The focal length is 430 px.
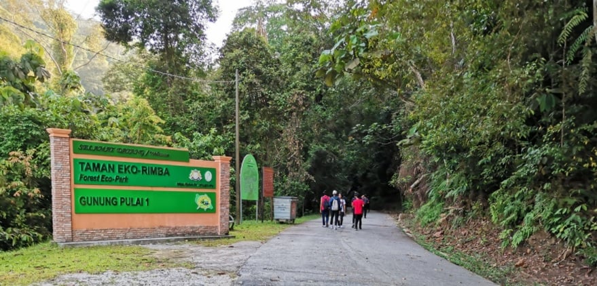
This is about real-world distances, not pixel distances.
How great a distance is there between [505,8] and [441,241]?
9483mm

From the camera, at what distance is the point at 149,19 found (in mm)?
26375

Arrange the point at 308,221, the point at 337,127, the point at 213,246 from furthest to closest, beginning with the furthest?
1. the point at 337,127
2. the point at 308,221
3. the point at 213,246

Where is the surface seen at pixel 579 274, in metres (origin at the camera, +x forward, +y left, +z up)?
(7.88, -5.19, -2.44)

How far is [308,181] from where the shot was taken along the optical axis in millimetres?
27531

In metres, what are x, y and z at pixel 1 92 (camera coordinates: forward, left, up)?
(4.85, 3.38, 0.57)

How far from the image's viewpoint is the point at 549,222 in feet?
29.6

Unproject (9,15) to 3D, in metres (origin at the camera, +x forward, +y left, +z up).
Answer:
(30.38, 20.51, 9.05)

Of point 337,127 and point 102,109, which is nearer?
point 102,109

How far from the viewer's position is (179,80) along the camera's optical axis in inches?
1090

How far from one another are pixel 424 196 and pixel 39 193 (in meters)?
15.9

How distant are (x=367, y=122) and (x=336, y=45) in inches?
1009

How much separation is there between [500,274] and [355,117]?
22.3 m

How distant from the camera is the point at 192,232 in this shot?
1259 centimetres

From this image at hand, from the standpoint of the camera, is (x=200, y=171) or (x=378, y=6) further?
(x=200, y=171)

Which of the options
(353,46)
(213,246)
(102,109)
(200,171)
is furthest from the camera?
(102,109)

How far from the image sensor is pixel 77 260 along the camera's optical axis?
27.0 feet

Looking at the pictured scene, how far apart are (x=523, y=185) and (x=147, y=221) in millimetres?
9807

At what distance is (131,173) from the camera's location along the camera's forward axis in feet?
37.6

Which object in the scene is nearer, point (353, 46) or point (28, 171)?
point (353, 46)

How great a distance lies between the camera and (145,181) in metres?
11.7

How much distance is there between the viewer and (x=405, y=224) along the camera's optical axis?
70.2 ft

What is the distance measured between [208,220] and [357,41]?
28.0 ft
